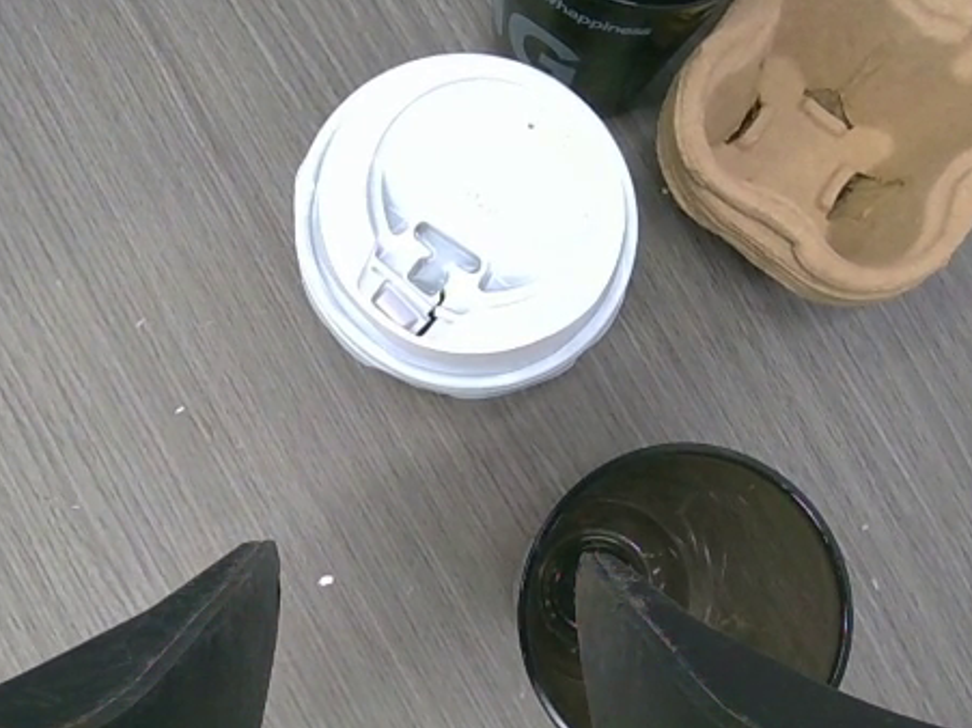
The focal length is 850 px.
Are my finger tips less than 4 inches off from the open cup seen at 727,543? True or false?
False.
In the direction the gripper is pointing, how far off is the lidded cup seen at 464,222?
About 4.1 inches, forward only.
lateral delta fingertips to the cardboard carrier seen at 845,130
5.9 inches right.
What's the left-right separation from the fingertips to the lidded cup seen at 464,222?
0.3 inches right, more or less.
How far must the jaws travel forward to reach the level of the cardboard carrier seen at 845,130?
The cardboard carrier seen at 845,130: 8.2 inches.
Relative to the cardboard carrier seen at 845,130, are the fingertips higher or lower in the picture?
The fingertips are lower in the picture.
